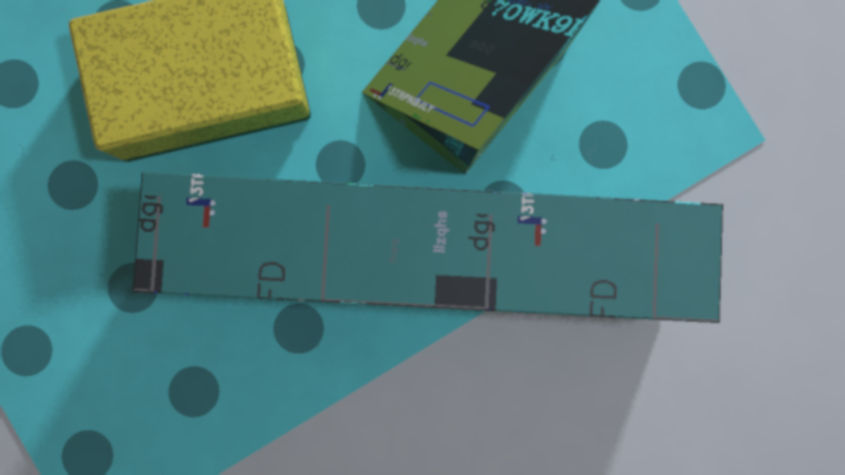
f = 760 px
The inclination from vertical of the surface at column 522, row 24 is 43°.
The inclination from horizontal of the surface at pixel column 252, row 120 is 89°.
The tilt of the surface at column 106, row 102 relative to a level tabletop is 0°.
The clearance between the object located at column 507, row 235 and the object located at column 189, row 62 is 1.9 cm.
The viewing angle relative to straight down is 4°.
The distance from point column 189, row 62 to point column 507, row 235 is 15.5 cm.
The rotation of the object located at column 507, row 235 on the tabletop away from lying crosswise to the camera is 3°.
